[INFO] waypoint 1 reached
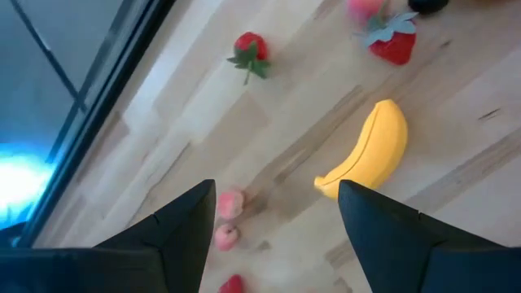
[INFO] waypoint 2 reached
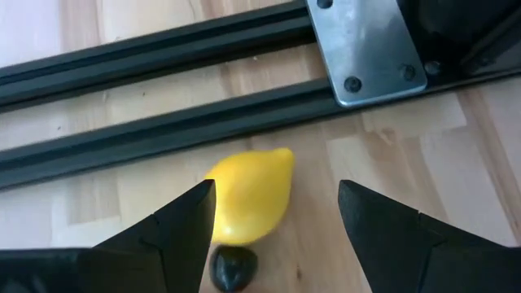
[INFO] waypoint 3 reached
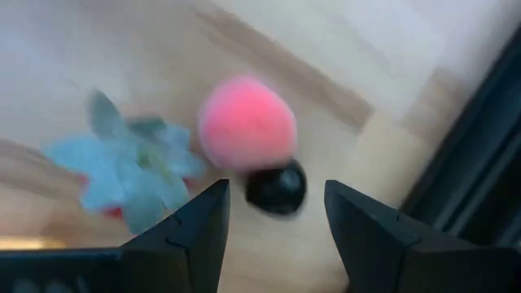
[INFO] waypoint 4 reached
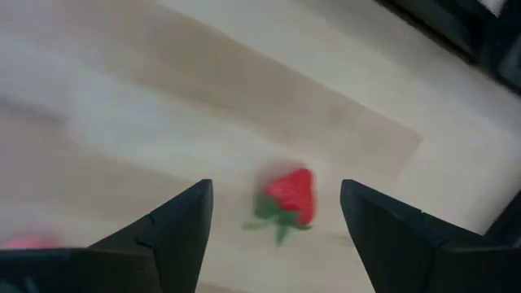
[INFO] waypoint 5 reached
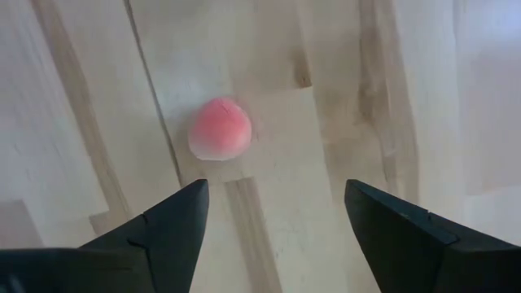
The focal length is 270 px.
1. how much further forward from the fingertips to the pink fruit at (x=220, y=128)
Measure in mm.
~43 millimeters
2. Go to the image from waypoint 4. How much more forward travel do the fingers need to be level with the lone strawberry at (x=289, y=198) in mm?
~42 millimeters
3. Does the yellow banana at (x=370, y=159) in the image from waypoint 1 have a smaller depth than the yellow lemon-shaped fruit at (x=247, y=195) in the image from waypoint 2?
no
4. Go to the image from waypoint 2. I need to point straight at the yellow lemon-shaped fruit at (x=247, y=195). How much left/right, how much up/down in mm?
17 millimeters to the left / 13 millimeters down
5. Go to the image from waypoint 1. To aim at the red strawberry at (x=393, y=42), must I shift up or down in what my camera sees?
up
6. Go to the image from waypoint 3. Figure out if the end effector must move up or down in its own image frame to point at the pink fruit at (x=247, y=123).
up
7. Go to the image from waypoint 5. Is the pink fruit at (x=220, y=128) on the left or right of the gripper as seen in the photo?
left
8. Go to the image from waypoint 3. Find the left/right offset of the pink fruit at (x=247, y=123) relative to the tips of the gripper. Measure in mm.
15 millimeters to the left
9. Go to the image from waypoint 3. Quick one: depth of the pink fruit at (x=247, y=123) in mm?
~93 millimeters
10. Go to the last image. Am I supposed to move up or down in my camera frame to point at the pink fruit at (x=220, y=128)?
up
